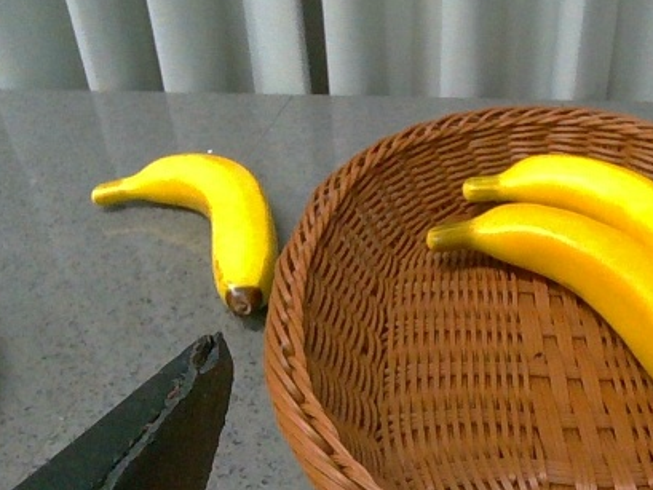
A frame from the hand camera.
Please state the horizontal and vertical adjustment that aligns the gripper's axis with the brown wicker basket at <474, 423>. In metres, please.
0.016 metres right, 0.148 metres down.
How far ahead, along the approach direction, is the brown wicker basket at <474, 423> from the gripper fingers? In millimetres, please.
113 millimetres.
